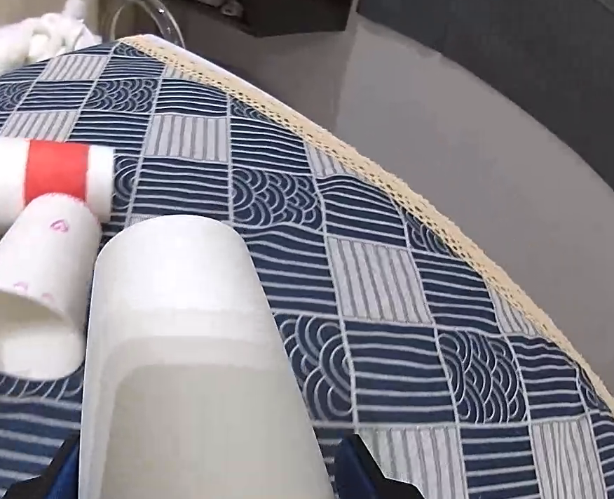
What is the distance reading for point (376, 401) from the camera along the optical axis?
0.247m

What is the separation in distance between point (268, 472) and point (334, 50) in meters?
1.111

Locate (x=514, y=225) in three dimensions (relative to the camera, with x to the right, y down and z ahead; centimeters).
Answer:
(46.9, -7.2, 88.9)

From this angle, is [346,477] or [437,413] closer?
[346,477]

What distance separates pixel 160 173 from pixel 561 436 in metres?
0.377

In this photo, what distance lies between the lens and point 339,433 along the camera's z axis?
0.227 meters

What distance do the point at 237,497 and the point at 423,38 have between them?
3.243 feet

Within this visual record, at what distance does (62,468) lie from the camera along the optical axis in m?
0.077

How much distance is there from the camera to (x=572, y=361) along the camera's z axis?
0.319 metres

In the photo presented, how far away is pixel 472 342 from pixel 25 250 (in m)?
0.296

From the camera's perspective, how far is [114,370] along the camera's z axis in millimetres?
86

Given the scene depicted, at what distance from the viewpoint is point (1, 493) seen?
0.145 m

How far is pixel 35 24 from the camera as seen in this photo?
759mm

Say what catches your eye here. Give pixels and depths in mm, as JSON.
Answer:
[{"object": "yellow-rimmed cup", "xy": [188, 372], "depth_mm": 85}, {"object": "table", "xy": [454, 314], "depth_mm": 316}]

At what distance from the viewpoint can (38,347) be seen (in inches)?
7.75

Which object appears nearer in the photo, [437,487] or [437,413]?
[437,487]

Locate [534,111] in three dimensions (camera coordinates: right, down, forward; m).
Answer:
(0.470, -0.294, 0.758)

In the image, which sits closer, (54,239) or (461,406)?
(54,239)
